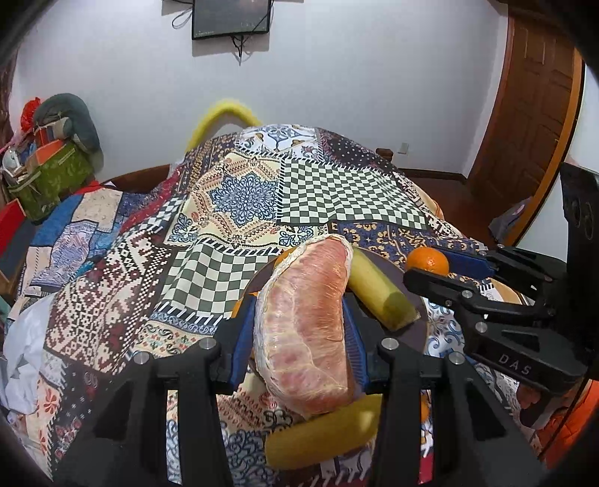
Report the depth value at the point at (x=419, y=157).
(A) 1636 mm (B) 2785 mm
Answer: (A) 1636 mm
What's the range from the camera to the point at (x=239, y=393)?
(A) 344 mm (B) 76 mm (C) 161 mm (D) 733 mm
Answer: (C) 161 mm
Determine the distance from the point at (x=389, y=346) to the point at (x=237, y=94).
(A) 2760 mm (B) 1361 mm
Answer: (B) 1361 mm
Tell me the distance between the camera and the point at (x=237, y=94).
(A) 2195 mm (B) 1063 mm (C) 9366 mm (D) 4534 mm
Answer: (B) 1063 mm
How far into the scene is the point at (x=338, y=297), counting from the camera?
(A) 47 mm (B) 72 mm (C) 30 mm (D) 111 mm
Answer: (D) 111 mm
Estimate the distance from the camera to the point at (x=249, y=66).
(A) 954 mm (B) 539 mm
Answer: (A) 954 mm
